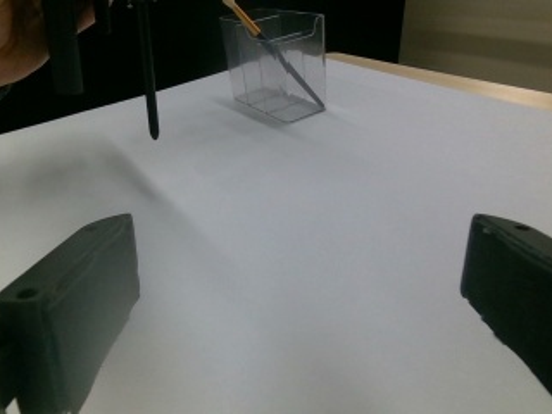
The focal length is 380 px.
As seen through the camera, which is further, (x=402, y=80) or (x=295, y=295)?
(x=402, y=80)

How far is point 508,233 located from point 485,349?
123mm

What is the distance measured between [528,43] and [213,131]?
1308 mm

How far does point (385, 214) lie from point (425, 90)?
0.246 m

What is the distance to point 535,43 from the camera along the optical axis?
1.236 metres

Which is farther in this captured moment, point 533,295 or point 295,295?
point 295,295

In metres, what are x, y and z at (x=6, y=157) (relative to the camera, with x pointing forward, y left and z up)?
(0.425, 0.315, 0.057)

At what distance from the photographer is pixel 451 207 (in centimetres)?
26.3

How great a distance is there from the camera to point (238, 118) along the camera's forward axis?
1.457ft

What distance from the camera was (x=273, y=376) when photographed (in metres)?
0.178

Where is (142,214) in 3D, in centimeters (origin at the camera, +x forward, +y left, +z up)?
(30.2, 10.9, -0.6)

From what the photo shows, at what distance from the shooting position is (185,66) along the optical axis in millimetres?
1008

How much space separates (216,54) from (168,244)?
0.879m

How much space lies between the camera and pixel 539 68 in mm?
1256

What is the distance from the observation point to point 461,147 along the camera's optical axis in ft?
1.078

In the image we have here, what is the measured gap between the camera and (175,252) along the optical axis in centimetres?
26.0

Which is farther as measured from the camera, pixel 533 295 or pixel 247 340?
pixel 247 340
